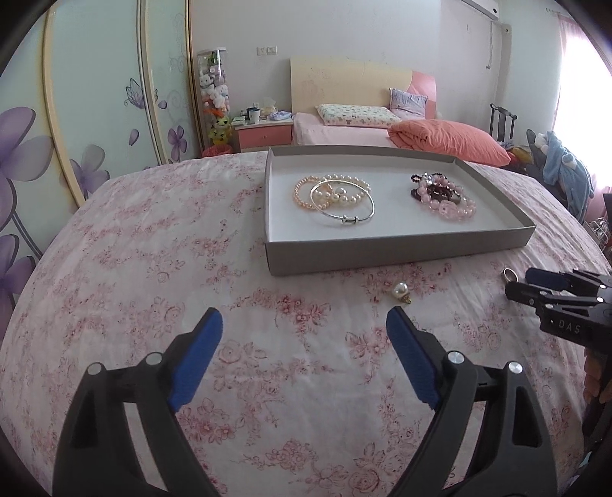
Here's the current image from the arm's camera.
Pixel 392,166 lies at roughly 33.4 cm from the camera.
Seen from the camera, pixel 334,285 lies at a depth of 17.6 cm.
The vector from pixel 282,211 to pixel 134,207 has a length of 22.3 cm.
